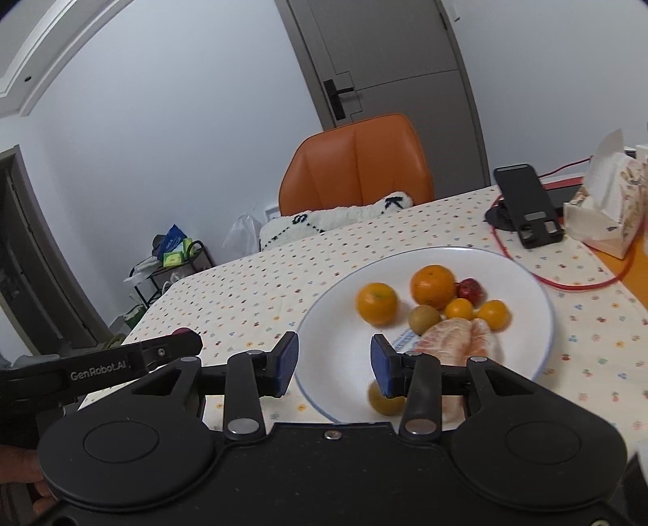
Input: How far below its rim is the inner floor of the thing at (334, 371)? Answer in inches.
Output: 1.3
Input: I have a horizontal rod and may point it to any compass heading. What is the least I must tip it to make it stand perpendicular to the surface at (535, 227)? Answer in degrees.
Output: 53
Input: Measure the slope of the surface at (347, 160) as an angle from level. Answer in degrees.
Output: 73
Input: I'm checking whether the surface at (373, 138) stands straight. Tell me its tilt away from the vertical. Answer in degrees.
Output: 31
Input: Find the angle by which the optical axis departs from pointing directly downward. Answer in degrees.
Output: 65
